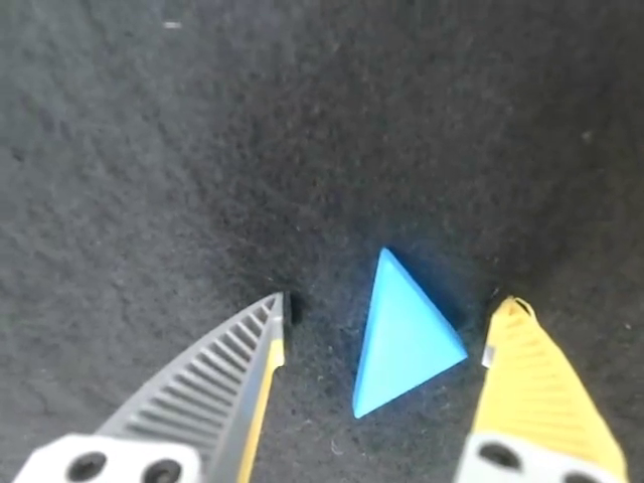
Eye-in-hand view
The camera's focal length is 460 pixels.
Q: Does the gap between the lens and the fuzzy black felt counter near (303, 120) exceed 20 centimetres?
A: No
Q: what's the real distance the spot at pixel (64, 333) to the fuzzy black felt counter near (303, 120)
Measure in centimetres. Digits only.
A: 7.6
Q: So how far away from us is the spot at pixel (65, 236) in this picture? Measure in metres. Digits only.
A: 0.098
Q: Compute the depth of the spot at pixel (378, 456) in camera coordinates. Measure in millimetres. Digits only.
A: 130
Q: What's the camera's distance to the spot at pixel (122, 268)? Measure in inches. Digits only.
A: 4.0
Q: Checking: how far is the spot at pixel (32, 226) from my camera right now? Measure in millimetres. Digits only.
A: 97
